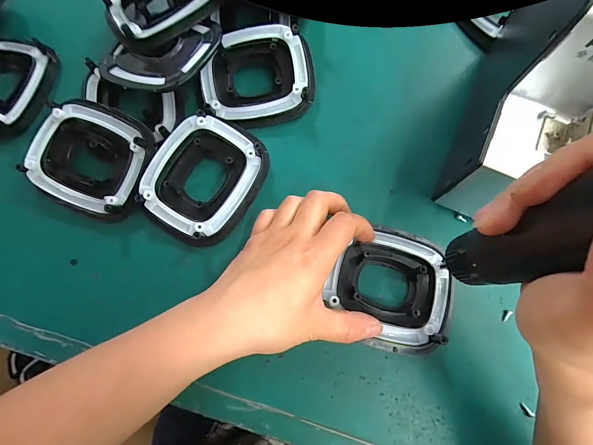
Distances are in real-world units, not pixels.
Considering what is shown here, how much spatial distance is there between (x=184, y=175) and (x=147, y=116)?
64 millimetres

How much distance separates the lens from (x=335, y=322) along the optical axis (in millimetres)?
215

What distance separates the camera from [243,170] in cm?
27.2

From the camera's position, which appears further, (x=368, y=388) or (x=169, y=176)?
(x=169, y=176)

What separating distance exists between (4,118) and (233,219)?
0.24 metres

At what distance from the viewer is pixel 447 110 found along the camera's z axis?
0.29 metres

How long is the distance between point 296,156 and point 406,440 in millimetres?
242

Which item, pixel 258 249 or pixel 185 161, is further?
pixel 185 161

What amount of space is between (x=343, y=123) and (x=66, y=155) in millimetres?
256

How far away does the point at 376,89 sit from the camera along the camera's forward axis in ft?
0.99

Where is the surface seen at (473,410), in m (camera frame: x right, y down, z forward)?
(0.132, 0.141, 0.232)

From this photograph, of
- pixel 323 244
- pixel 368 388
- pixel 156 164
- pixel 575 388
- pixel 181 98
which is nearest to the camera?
pixel 575 388

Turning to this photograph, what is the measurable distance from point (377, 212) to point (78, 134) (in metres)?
0.27

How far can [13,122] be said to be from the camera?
11.50 inches

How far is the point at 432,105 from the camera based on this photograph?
0.975 feet

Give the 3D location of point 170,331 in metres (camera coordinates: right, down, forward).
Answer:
(-0.080, 0.069, 0.196)

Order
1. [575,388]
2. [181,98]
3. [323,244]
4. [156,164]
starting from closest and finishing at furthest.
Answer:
[575,388] → [323,244] → [156,164] → [181,98]

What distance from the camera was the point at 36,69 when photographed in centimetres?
30.6

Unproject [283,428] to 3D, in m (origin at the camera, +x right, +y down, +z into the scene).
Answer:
(-0.010, 0.153, 0.230)

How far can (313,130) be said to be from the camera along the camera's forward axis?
0.964 feet

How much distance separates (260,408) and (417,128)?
0.28 m

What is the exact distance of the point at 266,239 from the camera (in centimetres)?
22.9

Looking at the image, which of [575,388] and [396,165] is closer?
[575,388]
